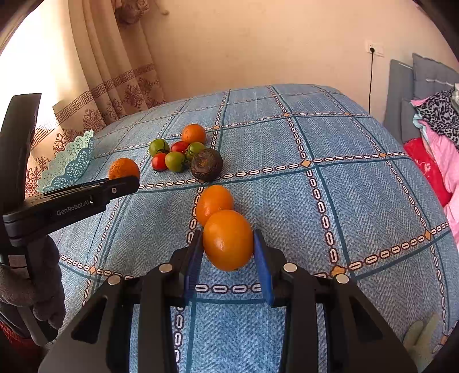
true width of the dark brown round fruit near (208, 162) (centimeters) = 3.8
the dark brown round fruit near (208, 162) depth from viewpoint (centimeters) = 20.5
range the dark brown round fruit near (208, 162) to the smooth orange fruit near (227, 233) (centimeters) = 11.7
